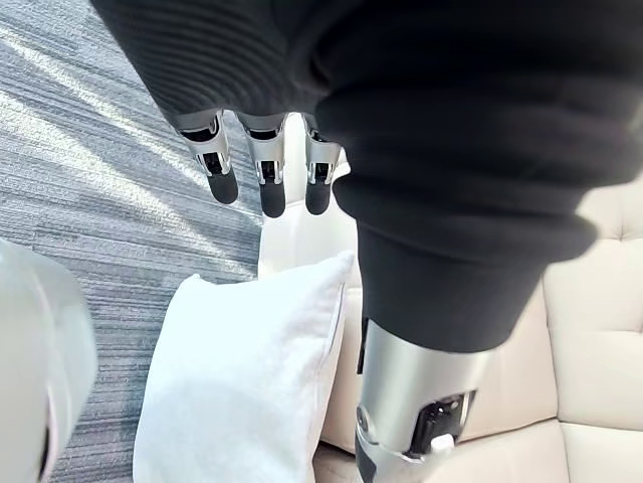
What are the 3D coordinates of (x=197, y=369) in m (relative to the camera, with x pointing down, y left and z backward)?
(0.158, 0.176, -0.406)

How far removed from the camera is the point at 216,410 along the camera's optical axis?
35.8 centimetres

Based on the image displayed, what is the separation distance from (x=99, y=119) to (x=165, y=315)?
386 mm

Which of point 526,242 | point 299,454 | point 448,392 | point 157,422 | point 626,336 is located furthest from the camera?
point 626,336

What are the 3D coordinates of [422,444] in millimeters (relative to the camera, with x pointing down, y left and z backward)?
(55, -27, -87)

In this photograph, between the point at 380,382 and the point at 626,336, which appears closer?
the point at 380,382

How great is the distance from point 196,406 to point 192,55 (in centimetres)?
42.3

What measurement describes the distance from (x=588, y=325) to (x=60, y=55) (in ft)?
3.906

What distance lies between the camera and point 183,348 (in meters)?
0.452

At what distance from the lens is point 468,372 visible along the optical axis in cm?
7.6

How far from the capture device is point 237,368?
0.352 metres

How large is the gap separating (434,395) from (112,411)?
0.599 meters

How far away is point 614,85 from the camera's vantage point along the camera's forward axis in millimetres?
43

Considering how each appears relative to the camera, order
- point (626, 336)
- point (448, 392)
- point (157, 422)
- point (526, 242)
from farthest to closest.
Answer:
point (626, 336) > point (157, 422) > point (448, 392) > point (526, 242)

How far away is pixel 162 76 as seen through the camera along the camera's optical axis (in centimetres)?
7.6

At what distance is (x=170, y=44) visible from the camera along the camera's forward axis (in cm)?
6.3

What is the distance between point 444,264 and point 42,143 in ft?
2.300

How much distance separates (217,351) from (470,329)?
0.382m

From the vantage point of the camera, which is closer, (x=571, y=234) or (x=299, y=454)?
(x=571, y=234)

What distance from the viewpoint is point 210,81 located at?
7.6 cm

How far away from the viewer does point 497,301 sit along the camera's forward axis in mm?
64

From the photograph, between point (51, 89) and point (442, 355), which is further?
point (51, 89)

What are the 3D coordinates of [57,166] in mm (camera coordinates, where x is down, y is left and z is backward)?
(-143, 462, -515)
